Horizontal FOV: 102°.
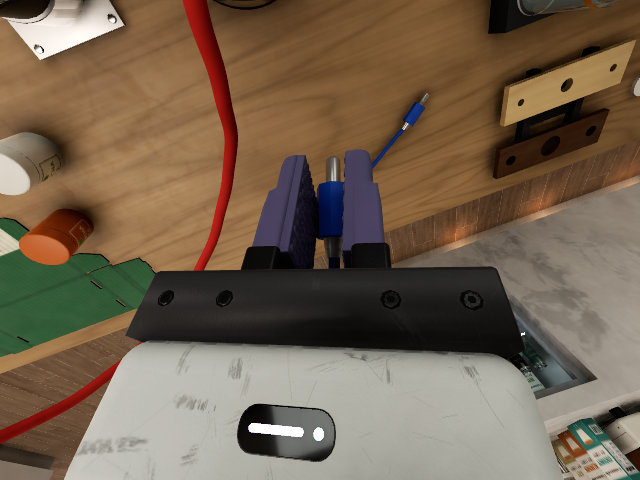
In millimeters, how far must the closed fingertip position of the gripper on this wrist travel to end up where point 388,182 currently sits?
350

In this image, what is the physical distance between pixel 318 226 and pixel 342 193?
0.067 feet

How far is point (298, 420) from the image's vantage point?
0.05 m

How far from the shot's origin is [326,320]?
0.06 meters

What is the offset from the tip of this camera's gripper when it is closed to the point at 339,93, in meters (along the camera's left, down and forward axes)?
(-0.021, -0.172, 0.226)

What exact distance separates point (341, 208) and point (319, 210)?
0.44 inches

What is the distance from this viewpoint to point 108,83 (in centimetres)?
30.2

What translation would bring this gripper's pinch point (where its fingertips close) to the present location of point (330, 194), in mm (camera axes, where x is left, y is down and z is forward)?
(0, 5, 1)

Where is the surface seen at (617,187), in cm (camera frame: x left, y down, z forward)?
(-191.5, -33.8, 167.2)

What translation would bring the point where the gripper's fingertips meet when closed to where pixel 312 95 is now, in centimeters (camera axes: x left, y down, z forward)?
(1.5, -16.7, 22.1)

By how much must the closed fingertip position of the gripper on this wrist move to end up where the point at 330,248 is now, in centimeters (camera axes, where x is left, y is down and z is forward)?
(0.0, 3.2, 0.1)

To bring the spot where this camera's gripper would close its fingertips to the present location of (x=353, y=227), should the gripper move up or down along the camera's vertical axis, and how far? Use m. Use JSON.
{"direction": "down", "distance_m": 0.023}

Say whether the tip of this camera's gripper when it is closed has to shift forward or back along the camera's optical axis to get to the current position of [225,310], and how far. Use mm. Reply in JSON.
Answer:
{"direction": "back", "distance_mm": 61}

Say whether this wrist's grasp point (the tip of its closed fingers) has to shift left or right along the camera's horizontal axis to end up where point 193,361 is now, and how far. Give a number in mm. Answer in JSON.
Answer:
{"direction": "left", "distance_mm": 35}

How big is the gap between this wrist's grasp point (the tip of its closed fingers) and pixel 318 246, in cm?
38.1

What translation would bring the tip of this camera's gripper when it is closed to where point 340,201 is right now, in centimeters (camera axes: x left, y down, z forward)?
(-0.5, 0.8, 0.1)

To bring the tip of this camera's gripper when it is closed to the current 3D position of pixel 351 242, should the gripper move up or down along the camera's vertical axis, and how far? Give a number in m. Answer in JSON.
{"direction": "down", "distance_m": 0.028}

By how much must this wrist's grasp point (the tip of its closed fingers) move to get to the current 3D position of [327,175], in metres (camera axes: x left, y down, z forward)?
(0.001, -0.007, 0.009)

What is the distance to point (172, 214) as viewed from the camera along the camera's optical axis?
0.41m

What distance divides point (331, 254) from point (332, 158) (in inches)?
2.00
